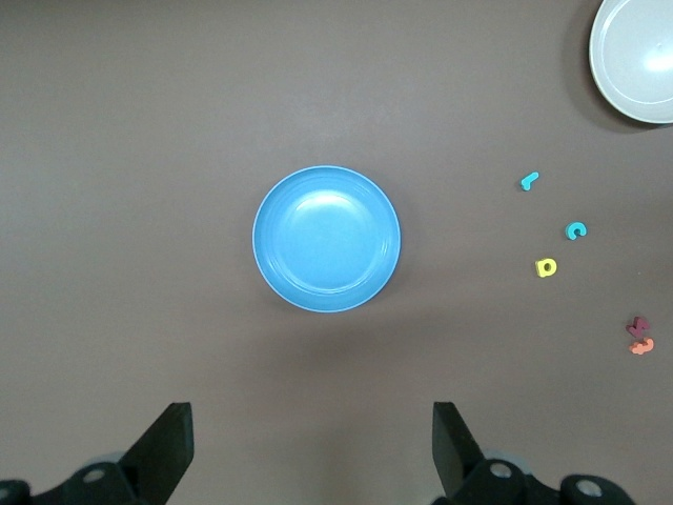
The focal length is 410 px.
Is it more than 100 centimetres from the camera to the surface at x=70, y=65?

No

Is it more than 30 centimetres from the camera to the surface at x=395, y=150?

Yes

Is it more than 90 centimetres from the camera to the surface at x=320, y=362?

No

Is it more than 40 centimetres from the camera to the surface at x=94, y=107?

Yes

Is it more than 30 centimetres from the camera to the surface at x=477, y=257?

Yes

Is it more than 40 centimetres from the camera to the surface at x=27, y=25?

Yes

